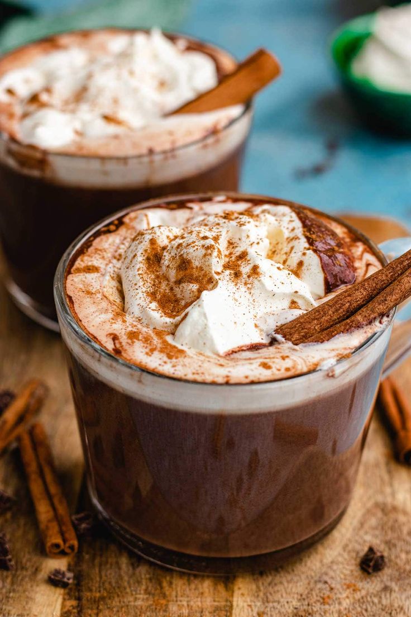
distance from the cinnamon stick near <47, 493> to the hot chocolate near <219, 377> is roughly nine centimetres
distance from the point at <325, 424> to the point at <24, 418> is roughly twelve centimetres
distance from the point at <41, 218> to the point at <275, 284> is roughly thirteen centimetres
